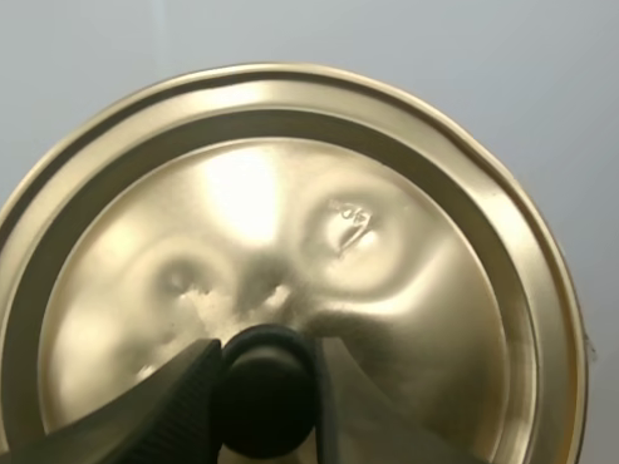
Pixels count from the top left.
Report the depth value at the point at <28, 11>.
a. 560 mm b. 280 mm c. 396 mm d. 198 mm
c.
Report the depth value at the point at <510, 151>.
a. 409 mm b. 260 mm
a.
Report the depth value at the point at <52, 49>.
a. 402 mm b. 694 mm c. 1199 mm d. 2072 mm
a.
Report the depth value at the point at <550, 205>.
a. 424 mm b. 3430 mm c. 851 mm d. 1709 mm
a.
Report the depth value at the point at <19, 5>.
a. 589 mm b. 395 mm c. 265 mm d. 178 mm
b.
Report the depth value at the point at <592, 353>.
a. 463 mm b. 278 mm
a.
